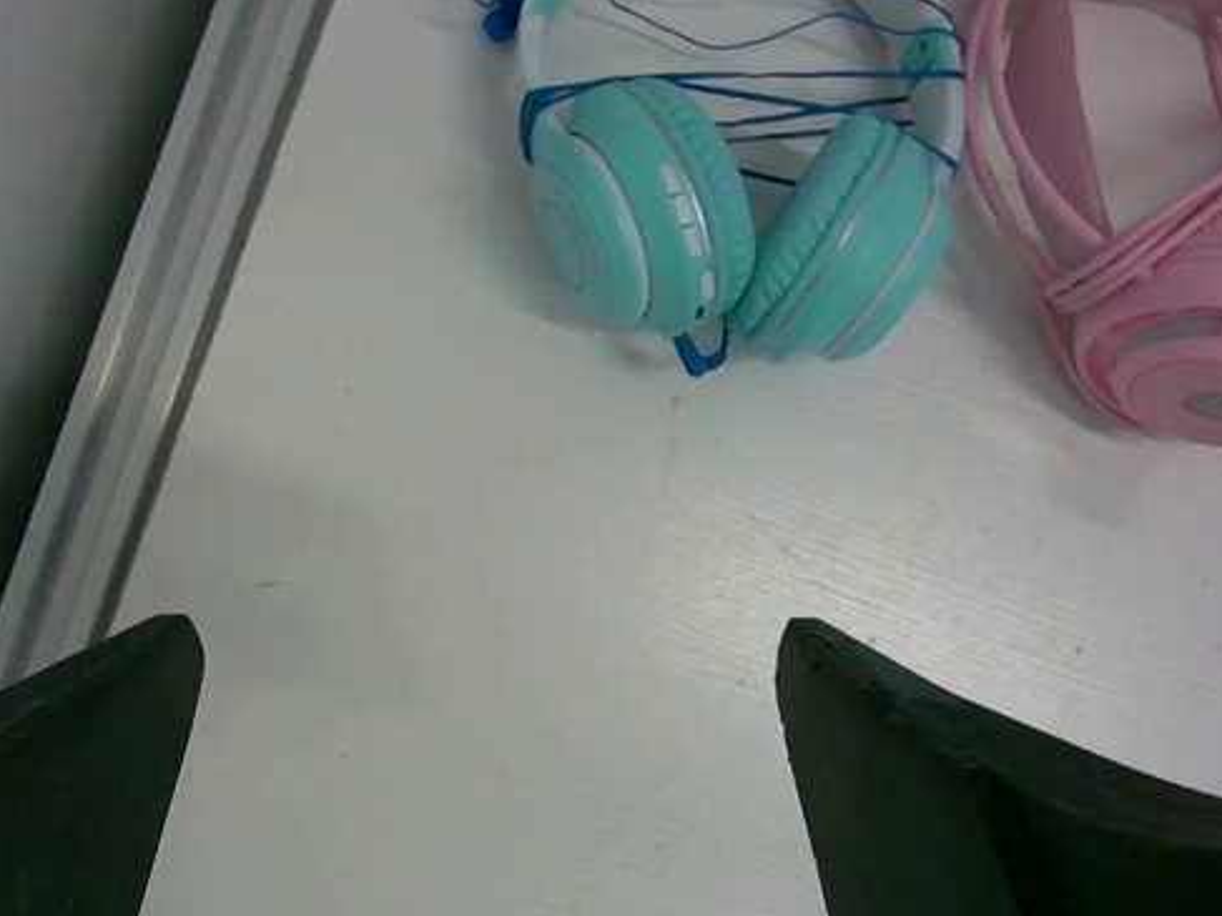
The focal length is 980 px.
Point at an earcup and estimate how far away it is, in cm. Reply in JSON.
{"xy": [691, 129], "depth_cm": 31.3}
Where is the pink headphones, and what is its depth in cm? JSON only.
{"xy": [1180, 322], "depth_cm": 32.3}
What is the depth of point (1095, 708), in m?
0.394
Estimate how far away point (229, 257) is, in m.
0.384
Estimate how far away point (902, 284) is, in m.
0.321
